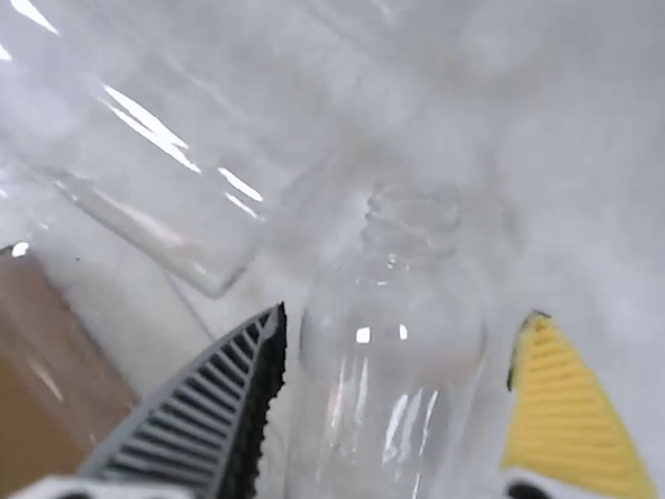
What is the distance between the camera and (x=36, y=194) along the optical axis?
0.475 ft

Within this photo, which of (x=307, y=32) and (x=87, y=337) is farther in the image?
(x=87, y=337)

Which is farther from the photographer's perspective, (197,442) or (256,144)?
(256,144)

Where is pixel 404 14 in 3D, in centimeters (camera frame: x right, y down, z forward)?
(1.7, -5.6, 11.9)

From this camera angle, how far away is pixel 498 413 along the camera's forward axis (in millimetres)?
152

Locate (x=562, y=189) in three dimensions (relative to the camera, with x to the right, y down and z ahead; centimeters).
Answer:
(5.8, -1.5, 12.9)

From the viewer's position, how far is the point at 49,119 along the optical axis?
5.35 inches

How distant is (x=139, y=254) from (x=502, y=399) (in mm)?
115

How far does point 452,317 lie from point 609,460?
0.06 meters

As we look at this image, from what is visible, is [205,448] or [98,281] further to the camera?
[98,281]

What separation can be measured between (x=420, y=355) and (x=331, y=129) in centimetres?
6.7

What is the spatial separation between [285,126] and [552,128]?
6.6 cm

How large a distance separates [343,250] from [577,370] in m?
0.07

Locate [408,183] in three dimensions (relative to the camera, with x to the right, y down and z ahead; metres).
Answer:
(0.020, -0.017, 0.133)

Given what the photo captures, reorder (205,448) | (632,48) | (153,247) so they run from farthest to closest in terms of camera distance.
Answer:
(153,247), (632,48), (205,448)

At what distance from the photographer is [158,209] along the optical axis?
5.62 inches

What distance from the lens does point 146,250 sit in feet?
0.48

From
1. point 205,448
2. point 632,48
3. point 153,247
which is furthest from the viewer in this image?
point 153,247

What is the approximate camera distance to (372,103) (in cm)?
12.7

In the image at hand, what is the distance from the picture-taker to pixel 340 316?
146 millimetres

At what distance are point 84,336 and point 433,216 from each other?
0.11 metres

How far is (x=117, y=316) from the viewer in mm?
156

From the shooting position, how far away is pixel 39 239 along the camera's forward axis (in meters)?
0.15
